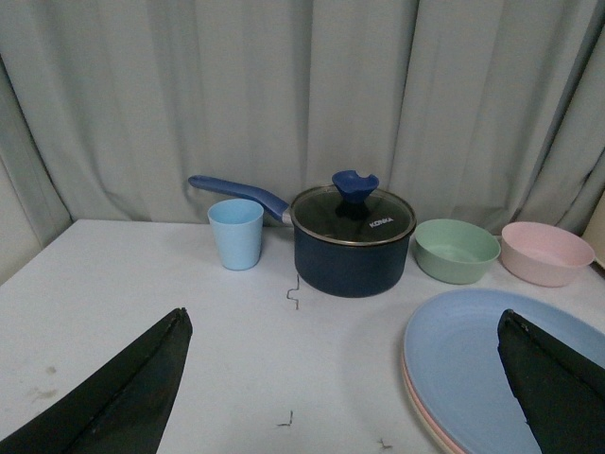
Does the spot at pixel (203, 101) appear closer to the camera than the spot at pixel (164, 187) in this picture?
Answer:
yes
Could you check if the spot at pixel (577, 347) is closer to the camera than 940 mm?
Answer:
yes
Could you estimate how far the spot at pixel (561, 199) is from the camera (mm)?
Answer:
about 586 mm
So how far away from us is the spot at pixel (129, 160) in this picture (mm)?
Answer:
about 582 mm
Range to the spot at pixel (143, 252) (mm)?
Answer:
about 584 mm
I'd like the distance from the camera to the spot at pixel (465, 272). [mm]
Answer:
about 512 mm
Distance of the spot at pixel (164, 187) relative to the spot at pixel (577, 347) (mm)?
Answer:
about 589 mm
